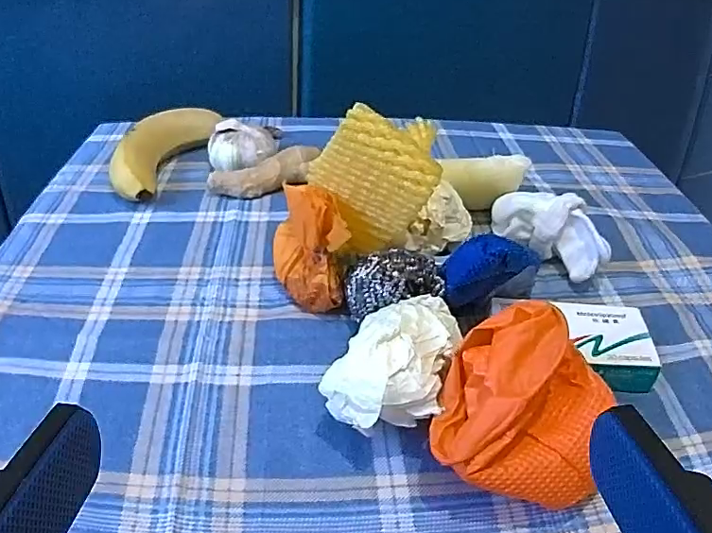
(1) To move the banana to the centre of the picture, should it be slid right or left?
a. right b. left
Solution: a
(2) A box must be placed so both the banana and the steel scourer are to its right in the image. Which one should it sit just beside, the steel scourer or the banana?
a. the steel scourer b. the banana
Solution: b
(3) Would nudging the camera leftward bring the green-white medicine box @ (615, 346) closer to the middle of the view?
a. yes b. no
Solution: b
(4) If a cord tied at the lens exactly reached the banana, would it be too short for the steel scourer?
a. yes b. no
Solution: b
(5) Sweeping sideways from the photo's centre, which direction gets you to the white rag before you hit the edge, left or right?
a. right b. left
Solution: a
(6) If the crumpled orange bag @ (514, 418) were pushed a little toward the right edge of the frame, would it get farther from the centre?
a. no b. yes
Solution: b
